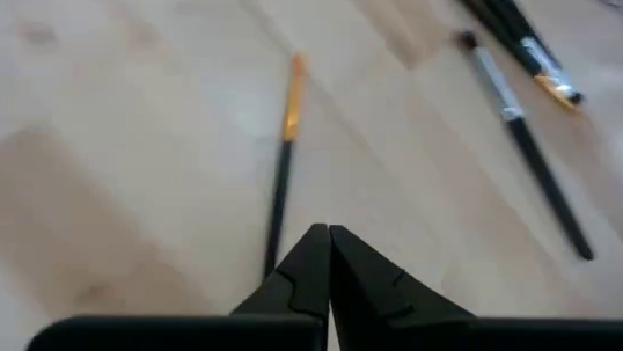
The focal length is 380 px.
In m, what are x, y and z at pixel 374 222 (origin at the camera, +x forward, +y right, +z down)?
(0.163, 0.027, 0.020)

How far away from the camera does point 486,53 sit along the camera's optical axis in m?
0.199

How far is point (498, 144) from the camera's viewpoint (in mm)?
193

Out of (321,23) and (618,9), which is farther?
(618,9)

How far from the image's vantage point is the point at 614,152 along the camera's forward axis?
0.221m

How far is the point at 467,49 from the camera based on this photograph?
19.6 centimetres

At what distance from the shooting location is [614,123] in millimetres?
224

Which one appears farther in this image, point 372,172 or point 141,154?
point 372,172

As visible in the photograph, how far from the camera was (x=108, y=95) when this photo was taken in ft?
0.442

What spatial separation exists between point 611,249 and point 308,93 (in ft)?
0.601

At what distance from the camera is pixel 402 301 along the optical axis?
0.064m

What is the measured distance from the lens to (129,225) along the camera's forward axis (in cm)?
13.1

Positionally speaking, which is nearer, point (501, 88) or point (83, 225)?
point (83, 225)

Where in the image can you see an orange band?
(293,111)

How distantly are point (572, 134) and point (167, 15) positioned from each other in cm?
21.4

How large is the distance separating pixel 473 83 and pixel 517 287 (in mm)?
101

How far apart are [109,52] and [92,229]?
66mm

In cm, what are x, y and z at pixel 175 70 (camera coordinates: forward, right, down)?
(14.5, -5.3, -4.1)
